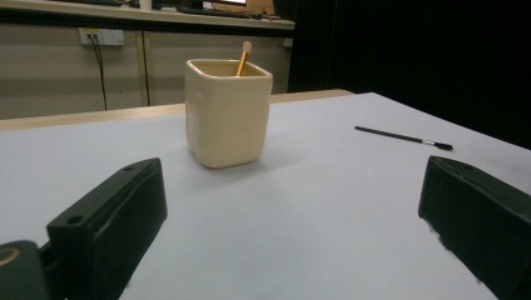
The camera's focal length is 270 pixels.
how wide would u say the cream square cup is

~3.8in

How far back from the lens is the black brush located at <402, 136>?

~18.5in

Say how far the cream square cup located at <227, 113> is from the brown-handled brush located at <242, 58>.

~3.7in

